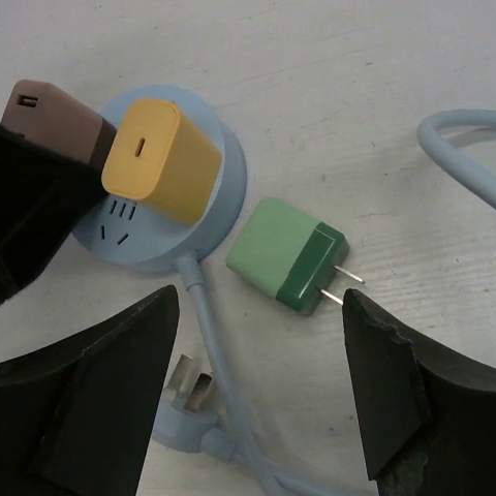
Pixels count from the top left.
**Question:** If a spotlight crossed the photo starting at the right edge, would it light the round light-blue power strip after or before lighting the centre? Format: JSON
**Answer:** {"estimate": "after"}

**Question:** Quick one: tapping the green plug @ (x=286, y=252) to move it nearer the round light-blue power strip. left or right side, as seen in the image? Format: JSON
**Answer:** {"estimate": "right"}

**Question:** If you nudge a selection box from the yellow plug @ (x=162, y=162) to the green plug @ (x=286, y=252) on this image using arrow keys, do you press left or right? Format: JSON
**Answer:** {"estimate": "right"}

